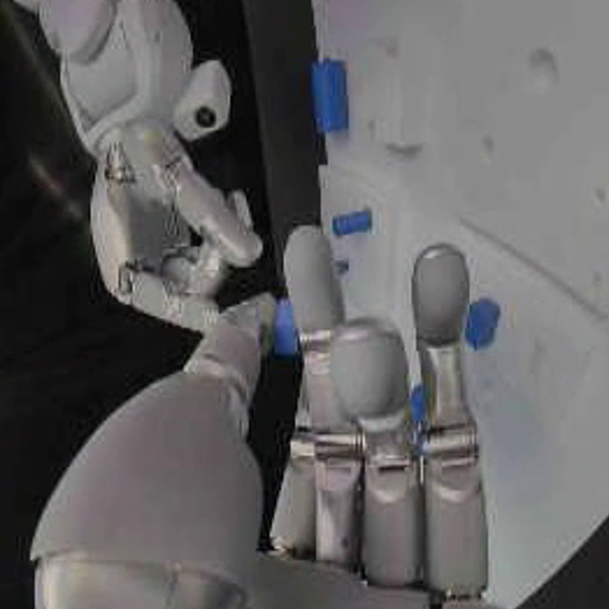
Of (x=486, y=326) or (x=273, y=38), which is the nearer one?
(x=486, y=326)

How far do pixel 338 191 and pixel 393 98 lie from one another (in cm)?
14.6

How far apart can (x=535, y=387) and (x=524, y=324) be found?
3.0 cm

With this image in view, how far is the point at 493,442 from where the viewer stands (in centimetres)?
19.6

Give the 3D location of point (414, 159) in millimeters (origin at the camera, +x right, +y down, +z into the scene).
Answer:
(84, -89, 228)

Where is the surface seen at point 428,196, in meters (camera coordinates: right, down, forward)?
(0.091, -0.065, 0.223)

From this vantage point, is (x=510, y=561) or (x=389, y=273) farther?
(x=389, y=273)

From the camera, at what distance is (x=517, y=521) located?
17.6cm

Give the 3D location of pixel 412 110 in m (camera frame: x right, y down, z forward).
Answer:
(0.078, -0.113, 0.210)

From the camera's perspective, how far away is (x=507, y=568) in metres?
0.18

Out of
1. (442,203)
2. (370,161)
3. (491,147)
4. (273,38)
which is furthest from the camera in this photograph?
(273,38)

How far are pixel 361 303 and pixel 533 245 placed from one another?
226 mm

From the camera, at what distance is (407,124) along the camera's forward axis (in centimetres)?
21.4

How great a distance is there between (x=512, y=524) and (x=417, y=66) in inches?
10.40

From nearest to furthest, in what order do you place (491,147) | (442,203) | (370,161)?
(491,147)
(442,203)
(370,161)

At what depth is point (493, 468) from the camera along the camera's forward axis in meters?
0.20

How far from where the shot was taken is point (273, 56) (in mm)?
478

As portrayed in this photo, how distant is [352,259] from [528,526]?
0.886 ft

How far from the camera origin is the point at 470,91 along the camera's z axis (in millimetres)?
161

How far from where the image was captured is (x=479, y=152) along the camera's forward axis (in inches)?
6.59

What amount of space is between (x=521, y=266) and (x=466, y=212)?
0.152 feet

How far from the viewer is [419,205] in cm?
23.6
